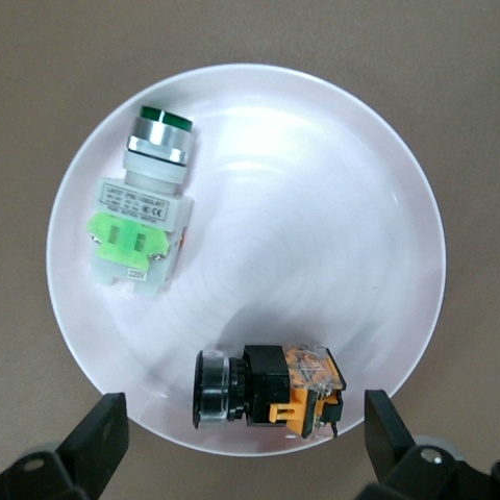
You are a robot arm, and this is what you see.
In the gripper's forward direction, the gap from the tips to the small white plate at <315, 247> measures 4.6 centimeters.
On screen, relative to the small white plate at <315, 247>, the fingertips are lower.
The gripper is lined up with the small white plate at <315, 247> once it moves 3.3 centimeters to the right and 5.7 centimeters up.
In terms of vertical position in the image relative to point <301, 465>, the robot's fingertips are further up.
